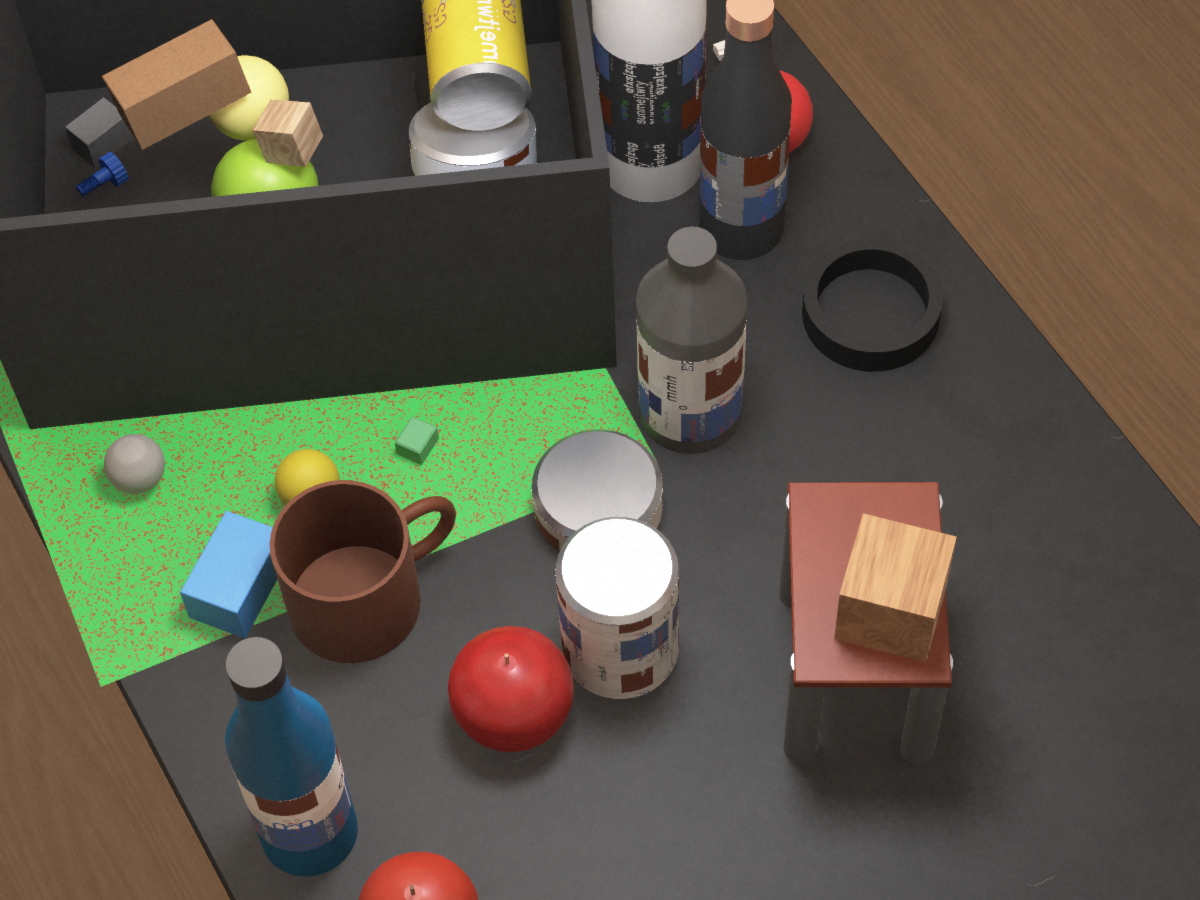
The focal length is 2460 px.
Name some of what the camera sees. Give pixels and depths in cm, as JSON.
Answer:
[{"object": "block", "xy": [98, 132], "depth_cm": 175.9}, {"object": "mug", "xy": [348, 560], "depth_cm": 160.2}]

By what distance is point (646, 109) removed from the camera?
1664mm

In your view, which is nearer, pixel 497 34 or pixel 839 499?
pixel 839 499

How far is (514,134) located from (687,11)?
0.142 meters

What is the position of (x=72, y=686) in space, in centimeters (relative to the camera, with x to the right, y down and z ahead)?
(-55.9, 25.1, 260.8)

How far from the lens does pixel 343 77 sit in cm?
181.5

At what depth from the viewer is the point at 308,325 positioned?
159.8cm

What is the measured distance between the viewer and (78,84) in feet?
5.939

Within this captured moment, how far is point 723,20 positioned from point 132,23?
0.434 meters

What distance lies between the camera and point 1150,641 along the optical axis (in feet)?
5.121

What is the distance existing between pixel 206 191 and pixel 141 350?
20.3cm

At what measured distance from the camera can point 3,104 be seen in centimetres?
164.8

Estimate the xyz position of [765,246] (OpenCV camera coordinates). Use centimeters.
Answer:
(11.6, -14.2, 171.8)

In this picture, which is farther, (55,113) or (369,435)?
(55,113)

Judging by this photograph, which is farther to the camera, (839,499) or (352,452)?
(352,452)

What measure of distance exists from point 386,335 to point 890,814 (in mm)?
450

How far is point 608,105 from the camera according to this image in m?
1.681

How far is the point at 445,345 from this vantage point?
163.5cm
